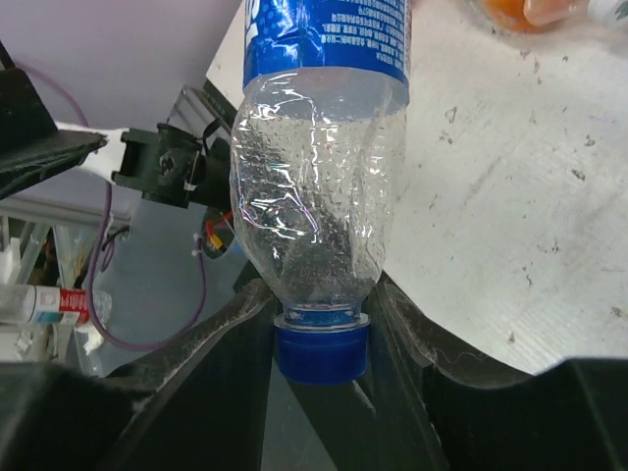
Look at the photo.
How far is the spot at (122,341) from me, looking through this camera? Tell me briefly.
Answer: Roughly 0.732 m from the viewpoint.
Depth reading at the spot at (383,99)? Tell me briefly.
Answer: The spot at (383,99) sits about 0.122 m away.
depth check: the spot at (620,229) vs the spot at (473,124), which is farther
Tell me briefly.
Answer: The spot at (473,124).
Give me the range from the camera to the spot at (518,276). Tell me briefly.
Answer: Roughly 0.306 m.
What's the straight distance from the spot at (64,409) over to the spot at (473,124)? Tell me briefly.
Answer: Somewhere around 0.370 m.
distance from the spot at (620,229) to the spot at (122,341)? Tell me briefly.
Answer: Looks like 0.725 m.
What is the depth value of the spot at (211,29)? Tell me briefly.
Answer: It's about 0.721 m away.
